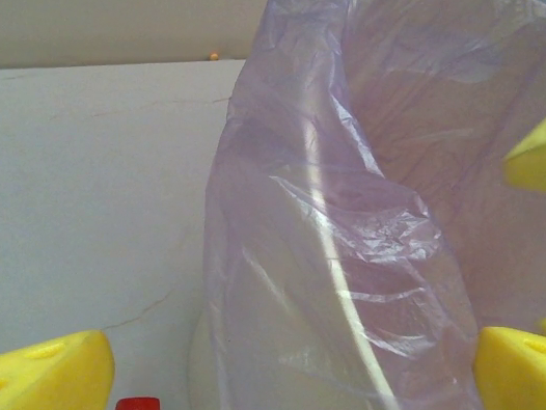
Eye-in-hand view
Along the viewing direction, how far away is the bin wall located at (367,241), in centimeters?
Around 8.6 cm.

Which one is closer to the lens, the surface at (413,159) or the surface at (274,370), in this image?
The surface at (274,370).

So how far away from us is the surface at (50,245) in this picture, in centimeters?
Around 35.1 cm.

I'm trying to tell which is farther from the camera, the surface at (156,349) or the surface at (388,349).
The surface at (156,349).

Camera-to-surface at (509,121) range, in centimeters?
Around 24.6 cm.

